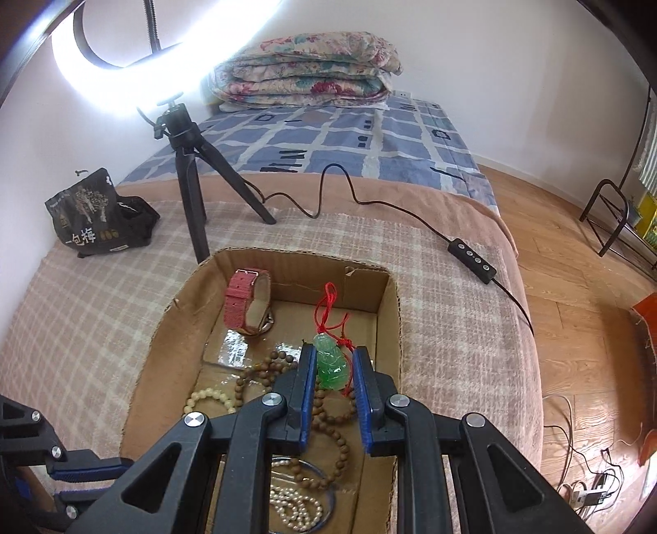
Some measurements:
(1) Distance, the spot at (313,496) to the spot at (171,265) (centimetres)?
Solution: 30.6cm
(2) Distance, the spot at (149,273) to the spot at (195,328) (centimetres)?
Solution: 15.5cm
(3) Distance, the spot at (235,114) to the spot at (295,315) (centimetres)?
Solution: 95.7cm
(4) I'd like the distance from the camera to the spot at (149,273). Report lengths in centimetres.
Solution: 27.8cm
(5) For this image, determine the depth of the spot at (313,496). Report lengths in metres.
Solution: 0.138m
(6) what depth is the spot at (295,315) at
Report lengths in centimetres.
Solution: 23.5cm
